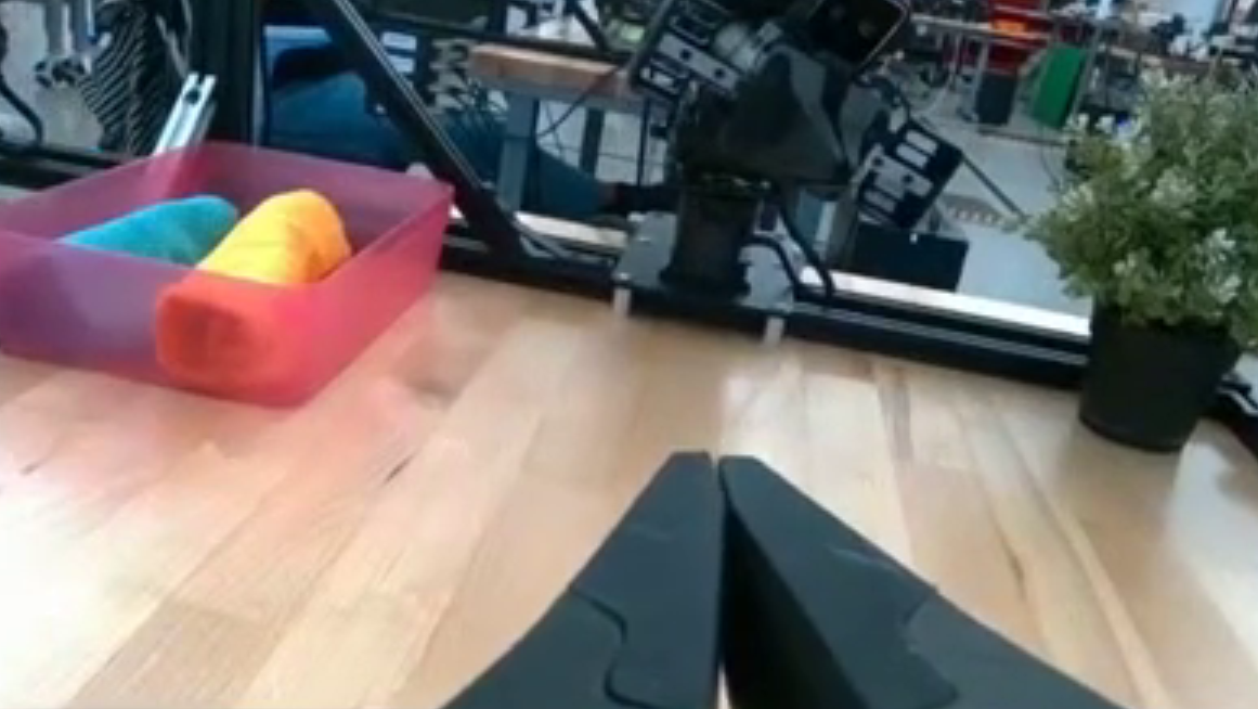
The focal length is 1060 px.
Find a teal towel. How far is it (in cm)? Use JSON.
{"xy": [173, 232], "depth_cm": 61.1}
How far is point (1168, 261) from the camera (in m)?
0.57
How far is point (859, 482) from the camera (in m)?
0.56
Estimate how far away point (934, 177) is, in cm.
61.2
